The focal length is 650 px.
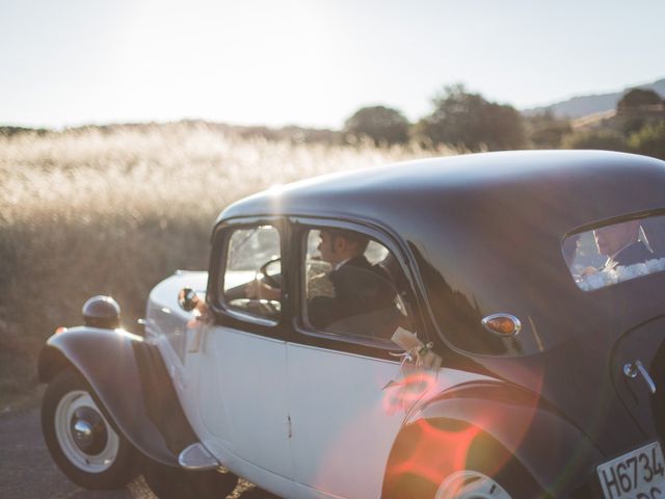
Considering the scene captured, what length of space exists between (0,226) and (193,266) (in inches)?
99.5

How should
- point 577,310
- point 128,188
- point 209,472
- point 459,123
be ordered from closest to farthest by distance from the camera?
point 577,310, point 209,472, point 128,188, point 459,123

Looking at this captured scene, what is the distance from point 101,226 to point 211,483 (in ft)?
20.2

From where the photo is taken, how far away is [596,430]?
2014 mm

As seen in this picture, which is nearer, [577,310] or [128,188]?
[577,310]

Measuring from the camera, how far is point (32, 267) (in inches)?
322

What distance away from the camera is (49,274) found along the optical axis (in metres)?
8.31

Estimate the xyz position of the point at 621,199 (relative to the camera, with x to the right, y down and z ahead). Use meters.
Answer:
(1.15, -0.20, 2.60)

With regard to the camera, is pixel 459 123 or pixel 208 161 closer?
pixel 208 161

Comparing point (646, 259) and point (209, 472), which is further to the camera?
point (209, 472)

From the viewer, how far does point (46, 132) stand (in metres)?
23.0

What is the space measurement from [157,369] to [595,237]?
2.64 m

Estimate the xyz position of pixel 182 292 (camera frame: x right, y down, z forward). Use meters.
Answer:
(-0.85, 0.25, 3.71)

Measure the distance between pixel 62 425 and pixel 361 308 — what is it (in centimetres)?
247

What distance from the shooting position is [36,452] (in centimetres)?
496

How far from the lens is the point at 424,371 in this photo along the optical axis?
7.75ft

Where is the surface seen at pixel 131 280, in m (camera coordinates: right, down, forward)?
(-2.66, 0.41, 8.62)

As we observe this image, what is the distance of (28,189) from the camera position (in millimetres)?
10656

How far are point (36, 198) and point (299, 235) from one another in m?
8.41

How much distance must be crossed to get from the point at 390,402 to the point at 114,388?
2003 mm

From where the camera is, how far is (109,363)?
3.92m

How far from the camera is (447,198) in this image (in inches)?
97.0

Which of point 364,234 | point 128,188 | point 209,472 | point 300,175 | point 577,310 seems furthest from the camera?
point 300,175
